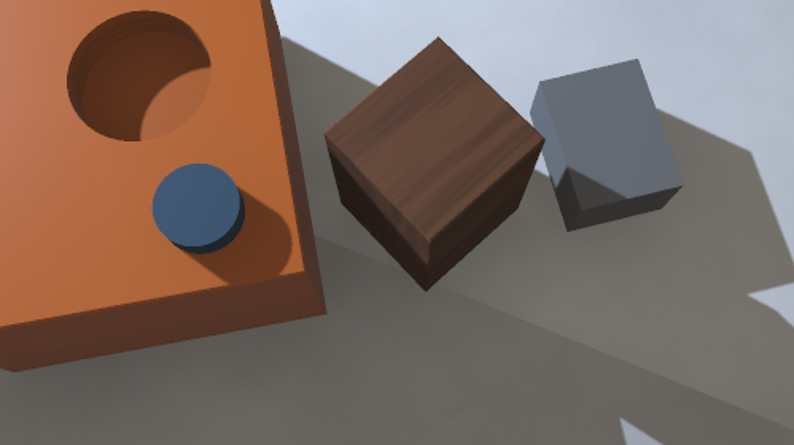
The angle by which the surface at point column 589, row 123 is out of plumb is 90 deg.
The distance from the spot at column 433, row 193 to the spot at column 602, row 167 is 7.7 centimetres.
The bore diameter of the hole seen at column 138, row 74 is 4.4 centimetres.
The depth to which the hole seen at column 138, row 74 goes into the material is 1.3 centimetres.
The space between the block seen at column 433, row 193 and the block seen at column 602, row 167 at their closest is 1.5 centimetres.
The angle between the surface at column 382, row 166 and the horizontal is 0 deg.
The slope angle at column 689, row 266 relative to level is 0 deg.
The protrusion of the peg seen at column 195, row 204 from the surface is 0.8 centimetres.
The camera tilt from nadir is 17 deg.
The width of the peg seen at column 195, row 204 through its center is 2.5 centimetres.
